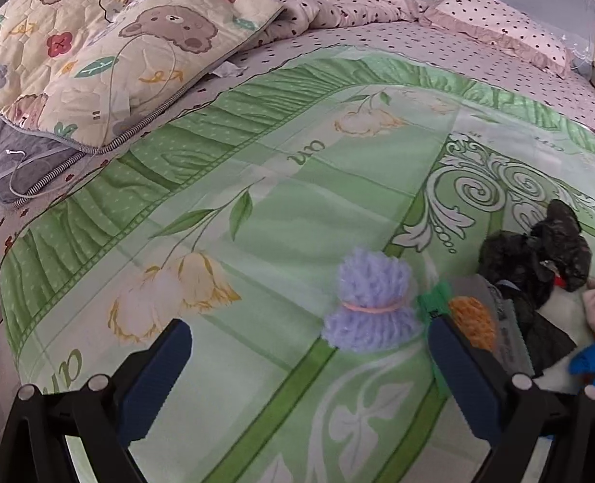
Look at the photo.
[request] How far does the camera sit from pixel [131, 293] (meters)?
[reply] Its depth is about 0.225 meters.
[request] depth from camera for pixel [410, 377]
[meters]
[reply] The camera is 0.173 meters from pixel [410, 377].
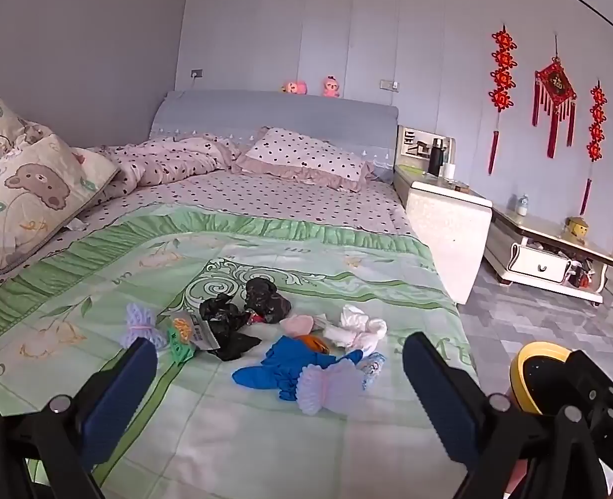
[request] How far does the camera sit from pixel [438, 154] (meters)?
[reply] Its depth is about 1.927 meters.
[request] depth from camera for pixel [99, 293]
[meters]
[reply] The camera is 0.478 meters from pixel [99, 293].
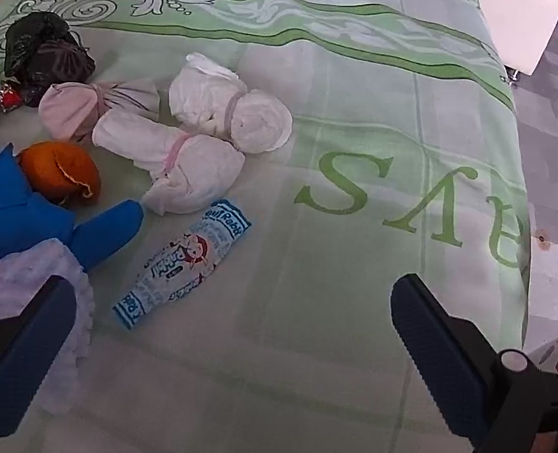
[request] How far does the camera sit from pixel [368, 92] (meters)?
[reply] Its depth is about 0.268 meters.
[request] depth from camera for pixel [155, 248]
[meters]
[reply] The camera is 0.199 meters from pixel [155, 248].
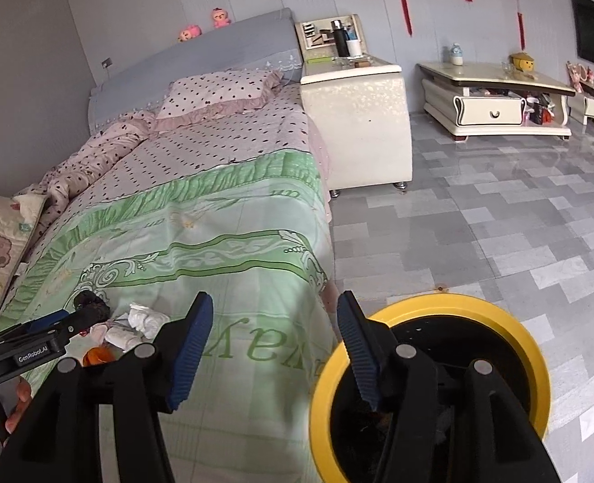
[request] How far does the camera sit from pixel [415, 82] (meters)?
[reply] Its depth is about 1.898 meters.
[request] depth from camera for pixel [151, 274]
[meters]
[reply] The camera is 0.504 meters from pixel [151, 274].
